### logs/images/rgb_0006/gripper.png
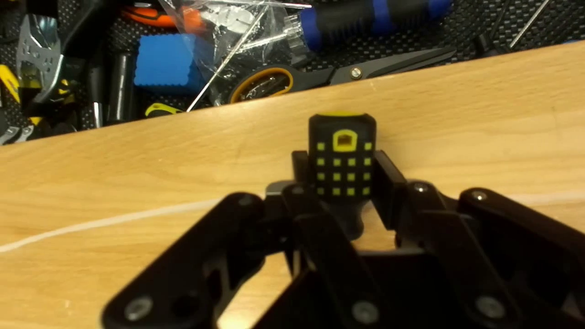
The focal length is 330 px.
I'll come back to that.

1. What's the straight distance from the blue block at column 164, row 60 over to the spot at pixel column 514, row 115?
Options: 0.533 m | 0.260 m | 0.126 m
0.260 m
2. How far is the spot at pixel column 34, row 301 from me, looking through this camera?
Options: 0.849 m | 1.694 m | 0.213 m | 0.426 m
0.213 m
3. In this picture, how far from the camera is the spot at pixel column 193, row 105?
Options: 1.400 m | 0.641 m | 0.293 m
0.293 m
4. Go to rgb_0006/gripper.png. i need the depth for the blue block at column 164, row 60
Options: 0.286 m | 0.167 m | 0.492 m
0.286 m
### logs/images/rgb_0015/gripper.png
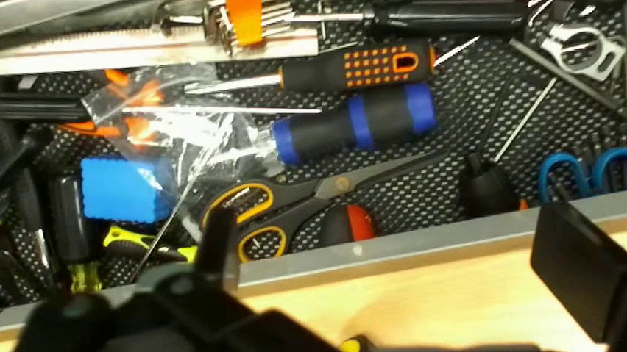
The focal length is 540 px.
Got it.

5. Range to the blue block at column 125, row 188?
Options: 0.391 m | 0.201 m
0.391 m
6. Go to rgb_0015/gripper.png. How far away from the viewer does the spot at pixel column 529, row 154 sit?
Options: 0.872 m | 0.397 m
0.397 m
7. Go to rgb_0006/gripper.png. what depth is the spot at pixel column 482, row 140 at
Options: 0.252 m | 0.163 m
0.163 m
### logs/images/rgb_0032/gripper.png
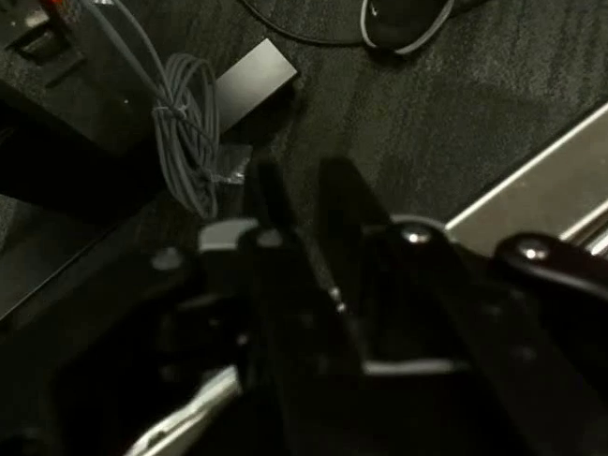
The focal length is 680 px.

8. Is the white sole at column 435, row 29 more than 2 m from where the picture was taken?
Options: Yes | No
No
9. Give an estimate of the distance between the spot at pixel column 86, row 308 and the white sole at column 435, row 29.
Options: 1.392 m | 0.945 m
0.945 m
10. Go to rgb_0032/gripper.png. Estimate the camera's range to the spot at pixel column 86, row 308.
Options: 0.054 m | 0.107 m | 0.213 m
0.107 m
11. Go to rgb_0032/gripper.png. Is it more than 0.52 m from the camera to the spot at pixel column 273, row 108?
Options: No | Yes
Yes
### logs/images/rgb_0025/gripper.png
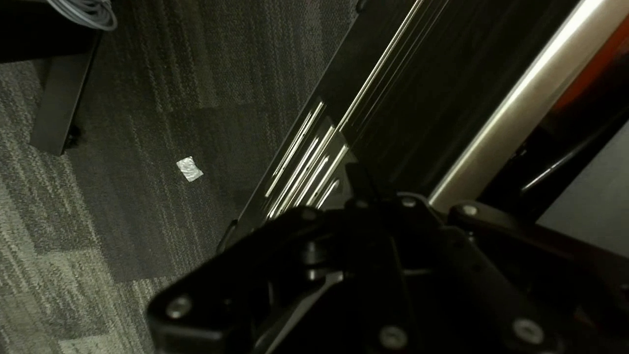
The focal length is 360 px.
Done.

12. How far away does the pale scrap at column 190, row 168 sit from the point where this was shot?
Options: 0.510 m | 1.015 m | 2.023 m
1.015 m
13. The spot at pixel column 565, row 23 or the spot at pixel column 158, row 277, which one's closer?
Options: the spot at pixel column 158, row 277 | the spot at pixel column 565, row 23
the spot at pixel column 565, row 23
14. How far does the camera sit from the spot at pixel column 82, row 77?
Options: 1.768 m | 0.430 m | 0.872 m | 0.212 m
0.872 m
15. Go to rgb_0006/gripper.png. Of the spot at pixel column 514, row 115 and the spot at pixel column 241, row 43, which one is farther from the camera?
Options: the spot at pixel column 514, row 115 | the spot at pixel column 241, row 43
the spot at pixel column 241, row 43
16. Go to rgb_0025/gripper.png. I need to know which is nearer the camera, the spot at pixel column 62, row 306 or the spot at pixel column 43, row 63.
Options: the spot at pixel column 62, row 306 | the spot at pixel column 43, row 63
the spot at pixel column 43, row 63
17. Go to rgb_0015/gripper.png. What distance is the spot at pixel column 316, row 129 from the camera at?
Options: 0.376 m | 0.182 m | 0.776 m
0.376 m
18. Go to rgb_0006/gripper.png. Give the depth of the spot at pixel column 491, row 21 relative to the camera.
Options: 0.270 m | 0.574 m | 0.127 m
0.270 m
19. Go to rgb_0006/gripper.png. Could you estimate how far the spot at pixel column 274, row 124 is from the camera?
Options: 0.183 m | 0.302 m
0.183 m
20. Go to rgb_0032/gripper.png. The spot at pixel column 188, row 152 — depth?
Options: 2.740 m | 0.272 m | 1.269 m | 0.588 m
0.588 m
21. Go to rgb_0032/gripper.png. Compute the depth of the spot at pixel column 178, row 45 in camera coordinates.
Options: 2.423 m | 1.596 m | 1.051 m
1.051 m
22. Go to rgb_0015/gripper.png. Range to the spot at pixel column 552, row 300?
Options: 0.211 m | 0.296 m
0.296 m
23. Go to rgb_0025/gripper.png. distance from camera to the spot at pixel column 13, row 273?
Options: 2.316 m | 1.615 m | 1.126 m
1.126 m
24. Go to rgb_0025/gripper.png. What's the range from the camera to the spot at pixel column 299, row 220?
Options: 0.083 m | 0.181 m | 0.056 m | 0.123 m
0.123 m
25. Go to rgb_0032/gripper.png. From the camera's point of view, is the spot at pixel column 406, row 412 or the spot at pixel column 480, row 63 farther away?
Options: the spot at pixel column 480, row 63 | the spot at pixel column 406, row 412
the spot at pixel column 480, row 63
